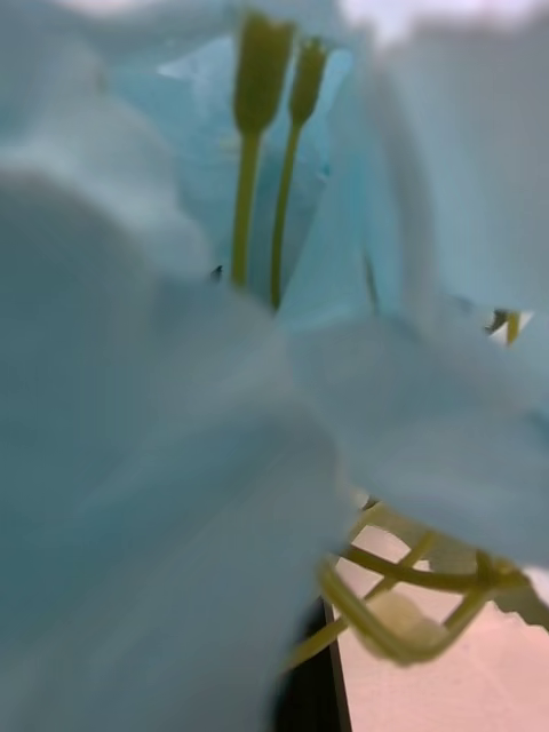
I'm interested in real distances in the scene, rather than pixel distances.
As the crow flies, point x=531, y=710 to point x=499, y=689 is 1 centimetre.
As the crow flies, point x=365, y=683 to point x=410, y=677 is 1 centimetre.
As the crow flies, point x=456, y=661 to point x=400, y=703 is 2 centimetres.
